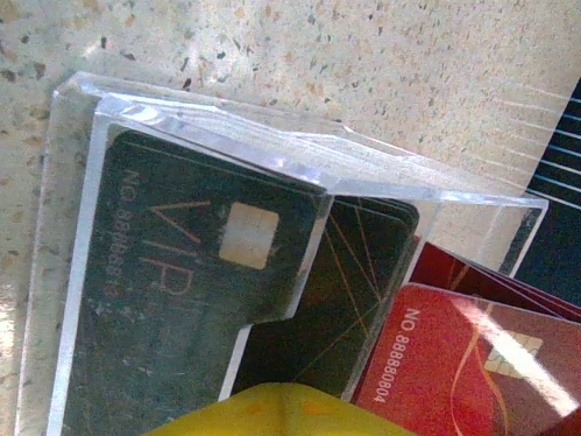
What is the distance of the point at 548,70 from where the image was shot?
0.370 meters

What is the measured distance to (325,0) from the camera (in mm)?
120

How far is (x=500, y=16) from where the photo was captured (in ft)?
0.752

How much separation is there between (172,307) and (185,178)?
0.024 m

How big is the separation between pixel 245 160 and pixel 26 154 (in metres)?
0.037

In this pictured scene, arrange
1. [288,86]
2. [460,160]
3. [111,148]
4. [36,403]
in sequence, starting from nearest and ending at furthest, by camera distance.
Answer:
[111,148] → [36,403] → [288,86] → [460,160]

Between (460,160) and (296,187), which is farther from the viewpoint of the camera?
(460,160)

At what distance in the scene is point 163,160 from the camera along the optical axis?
3.03 inches

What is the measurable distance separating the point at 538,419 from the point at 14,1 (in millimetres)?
125

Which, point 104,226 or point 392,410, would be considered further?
point 392,410

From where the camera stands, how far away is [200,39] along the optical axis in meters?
0.094

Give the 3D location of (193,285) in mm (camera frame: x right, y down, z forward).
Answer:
(-18, 12, 82)

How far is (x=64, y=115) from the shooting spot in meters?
0.077

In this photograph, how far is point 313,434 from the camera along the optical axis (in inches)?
2.66

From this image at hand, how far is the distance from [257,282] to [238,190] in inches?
0.67

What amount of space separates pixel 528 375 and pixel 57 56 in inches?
4.28

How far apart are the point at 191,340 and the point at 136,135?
0.038 metres

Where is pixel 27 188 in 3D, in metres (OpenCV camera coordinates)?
(-0.046, -0.005, 0.077)

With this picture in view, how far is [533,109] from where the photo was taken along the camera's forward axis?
385 millimetres

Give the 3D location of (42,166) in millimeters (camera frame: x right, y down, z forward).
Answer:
(-43, -9, 78)

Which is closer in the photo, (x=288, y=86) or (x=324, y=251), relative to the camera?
(x=324, y=251)

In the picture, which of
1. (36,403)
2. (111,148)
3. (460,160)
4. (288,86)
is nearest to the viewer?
(111,148)

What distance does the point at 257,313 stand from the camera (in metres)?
0.083
